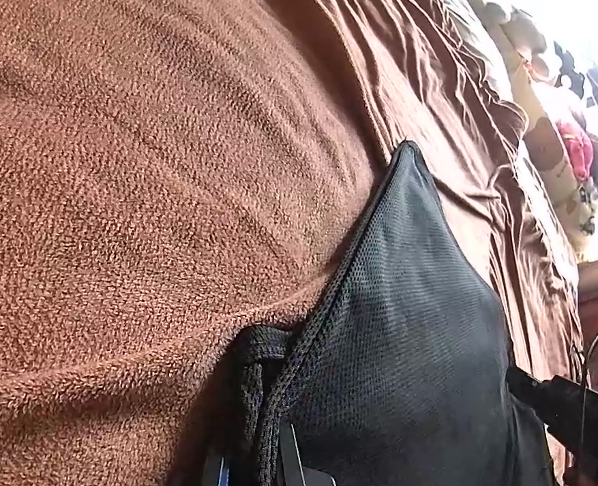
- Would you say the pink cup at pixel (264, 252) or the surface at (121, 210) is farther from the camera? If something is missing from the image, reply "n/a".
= n/a
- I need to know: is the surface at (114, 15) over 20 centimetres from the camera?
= no
